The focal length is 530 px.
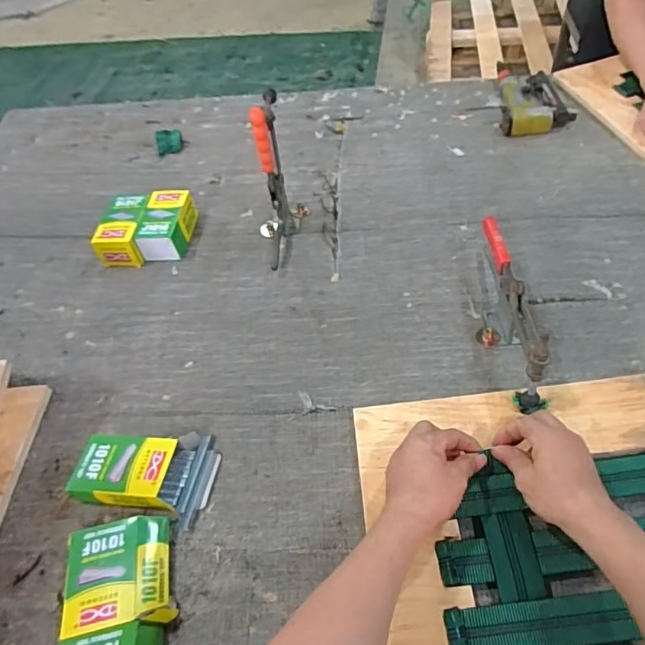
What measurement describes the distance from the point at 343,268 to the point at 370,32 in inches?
83.86

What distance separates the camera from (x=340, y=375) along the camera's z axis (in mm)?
709

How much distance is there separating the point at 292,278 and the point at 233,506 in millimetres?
377

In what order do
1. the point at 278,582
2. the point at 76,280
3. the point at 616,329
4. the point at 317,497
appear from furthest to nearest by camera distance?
the point at 76,280 > the point at 616,329 > the point at 317,497 > the point at 278,582

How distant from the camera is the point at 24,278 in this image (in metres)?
0.941

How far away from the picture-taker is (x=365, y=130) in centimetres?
110.3

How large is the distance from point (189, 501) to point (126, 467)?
0.083 metres

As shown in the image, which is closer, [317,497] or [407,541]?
[407,541]

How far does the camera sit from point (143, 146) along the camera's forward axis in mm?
1164

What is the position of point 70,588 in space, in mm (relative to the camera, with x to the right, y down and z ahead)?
(-258, 278, 560)

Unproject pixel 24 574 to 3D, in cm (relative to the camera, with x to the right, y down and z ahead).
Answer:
(-32.3, 27.9, 60.0)

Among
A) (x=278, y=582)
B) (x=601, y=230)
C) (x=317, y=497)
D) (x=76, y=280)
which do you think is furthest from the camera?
(x=76, y=280)

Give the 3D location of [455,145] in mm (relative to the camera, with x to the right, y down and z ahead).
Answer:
(261, -339, 1034)

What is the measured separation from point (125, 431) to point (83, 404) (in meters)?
0.087

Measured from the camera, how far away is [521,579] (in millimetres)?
489

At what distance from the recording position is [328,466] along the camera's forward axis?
627 millimetres

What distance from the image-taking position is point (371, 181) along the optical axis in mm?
993

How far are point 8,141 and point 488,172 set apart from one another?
3.294ft

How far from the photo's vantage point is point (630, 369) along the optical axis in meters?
0.637

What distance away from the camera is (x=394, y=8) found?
2565mm

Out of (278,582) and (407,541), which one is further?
(278,582)

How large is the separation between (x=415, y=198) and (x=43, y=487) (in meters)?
0.707

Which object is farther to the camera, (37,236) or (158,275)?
(37,236)
